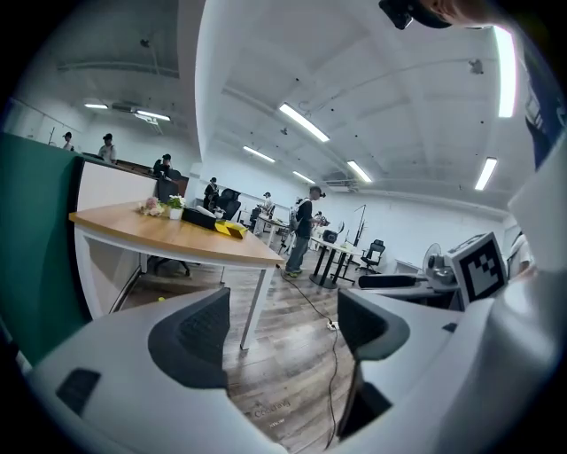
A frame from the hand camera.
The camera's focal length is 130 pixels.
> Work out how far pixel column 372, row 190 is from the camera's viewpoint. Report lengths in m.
4.551 meters.
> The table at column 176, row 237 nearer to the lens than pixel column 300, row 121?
Yes.
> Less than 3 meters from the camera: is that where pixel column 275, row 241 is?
No.
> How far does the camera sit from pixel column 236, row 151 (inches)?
186.6 inches.
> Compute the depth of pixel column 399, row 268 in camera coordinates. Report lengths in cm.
337.6 centimeters.
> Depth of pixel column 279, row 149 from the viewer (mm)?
4711 millimeters.
